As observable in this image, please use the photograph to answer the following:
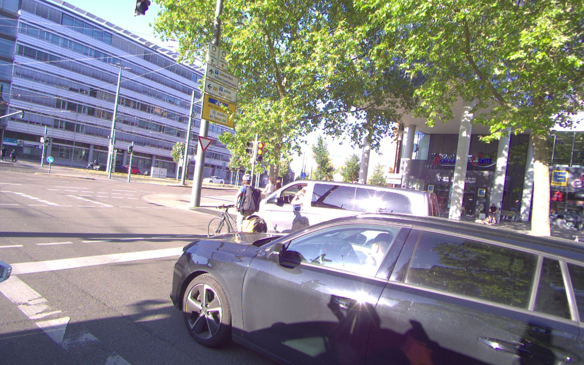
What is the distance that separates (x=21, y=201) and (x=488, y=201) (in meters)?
35.0

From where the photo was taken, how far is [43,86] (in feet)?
158

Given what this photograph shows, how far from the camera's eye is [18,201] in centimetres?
986

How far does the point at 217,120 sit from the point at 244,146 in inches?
74.6

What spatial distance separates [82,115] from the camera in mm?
52620

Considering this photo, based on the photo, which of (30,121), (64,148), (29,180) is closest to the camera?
(29,180)

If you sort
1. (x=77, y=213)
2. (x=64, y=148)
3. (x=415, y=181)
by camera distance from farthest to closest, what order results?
(x=64, y=148)
(x=415, y=181)
(x=77, y=213)

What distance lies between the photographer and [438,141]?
1556 inches

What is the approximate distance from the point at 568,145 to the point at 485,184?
16467mm

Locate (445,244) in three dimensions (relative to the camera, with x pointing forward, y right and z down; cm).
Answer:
(205, 104, 35)

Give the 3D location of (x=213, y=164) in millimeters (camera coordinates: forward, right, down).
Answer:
(78459, -20710, -6538)

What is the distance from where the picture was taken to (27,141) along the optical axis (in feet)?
161

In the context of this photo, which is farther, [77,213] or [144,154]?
[144,154]

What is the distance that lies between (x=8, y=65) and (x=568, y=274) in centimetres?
6820

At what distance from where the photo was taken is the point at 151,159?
64.6 m

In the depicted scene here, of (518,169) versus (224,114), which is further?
(518,169)

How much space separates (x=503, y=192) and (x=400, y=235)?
102ft

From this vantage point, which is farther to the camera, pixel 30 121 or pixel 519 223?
pixel 30 121

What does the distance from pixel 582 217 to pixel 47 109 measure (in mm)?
73074

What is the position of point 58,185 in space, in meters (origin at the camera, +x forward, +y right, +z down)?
(16.89, -13.20, -0.29)

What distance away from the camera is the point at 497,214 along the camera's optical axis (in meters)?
27.2

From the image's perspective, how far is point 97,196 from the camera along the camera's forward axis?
14.2 meters

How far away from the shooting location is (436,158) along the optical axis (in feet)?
116
